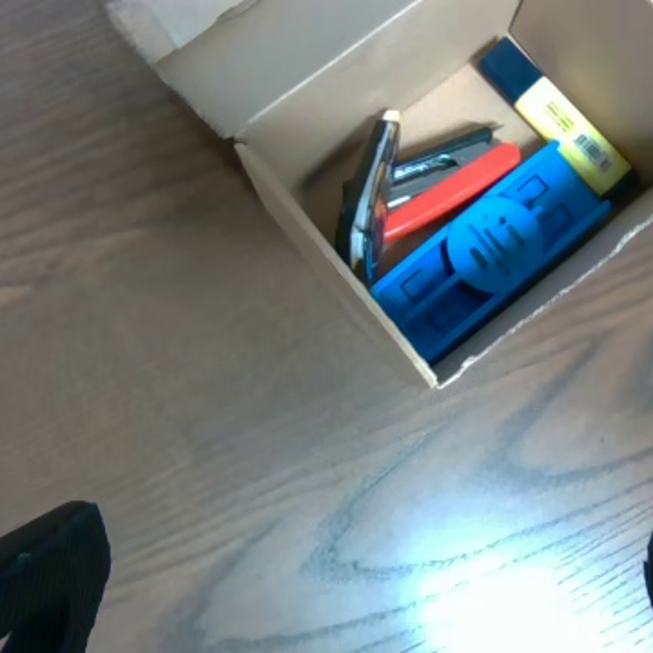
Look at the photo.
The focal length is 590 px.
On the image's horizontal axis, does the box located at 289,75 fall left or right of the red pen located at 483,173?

left

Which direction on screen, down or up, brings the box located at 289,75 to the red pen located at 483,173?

down

